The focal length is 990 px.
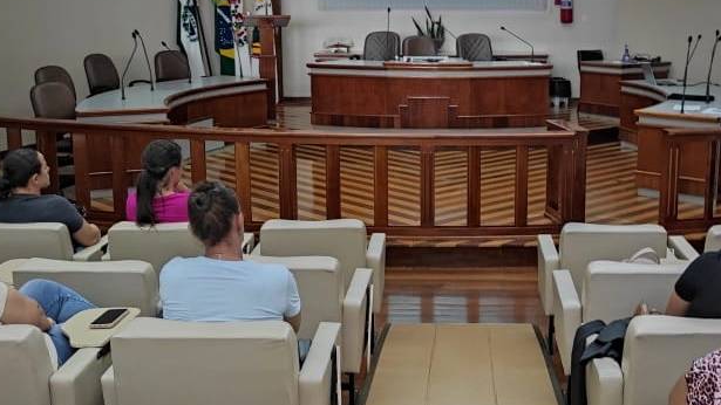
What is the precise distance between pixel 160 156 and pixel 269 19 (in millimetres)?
7200

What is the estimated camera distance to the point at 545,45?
1358cm

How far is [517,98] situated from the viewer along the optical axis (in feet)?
34.7

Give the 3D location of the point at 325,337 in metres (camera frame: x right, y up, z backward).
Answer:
(-0.11, -0.44, -3.21)

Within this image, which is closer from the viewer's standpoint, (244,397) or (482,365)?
(244,397)

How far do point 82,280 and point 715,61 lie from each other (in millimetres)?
9342

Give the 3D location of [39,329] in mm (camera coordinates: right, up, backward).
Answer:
(-889, -355, -2839)

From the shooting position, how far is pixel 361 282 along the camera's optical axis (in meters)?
3.97

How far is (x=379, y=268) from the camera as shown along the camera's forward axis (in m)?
4.64

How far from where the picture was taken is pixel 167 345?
104 inches

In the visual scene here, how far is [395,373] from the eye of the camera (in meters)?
4.29

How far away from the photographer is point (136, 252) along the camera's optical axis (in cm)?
417

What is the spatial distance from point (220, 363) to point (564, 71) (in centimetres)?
1163

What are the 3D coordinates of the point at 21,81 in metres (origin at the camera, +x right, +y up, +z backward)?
(-3.20, 1.15, -9.74)

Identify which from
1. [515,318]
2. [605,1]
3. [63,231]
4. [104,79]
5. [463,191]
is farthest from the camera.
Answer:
[605,1]

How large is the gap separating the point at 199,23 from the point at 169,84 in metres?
1.83

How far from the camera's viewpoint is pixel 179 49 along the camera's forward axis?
38.8 ft

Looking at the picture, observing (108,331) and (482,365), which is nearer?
(108,331)

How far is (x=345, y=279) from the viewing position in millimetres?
4409

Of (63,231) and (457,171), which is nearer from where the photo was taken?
(63,231)

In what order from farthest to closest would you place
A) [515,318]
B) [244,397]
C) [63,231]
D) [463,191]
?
1. [463,191]
2. [515,318]
3. [63,231]
4. [244,397]

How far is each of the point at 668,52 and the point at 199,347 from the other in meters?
10.1

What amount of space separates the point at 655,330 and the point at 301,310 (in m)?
1.44
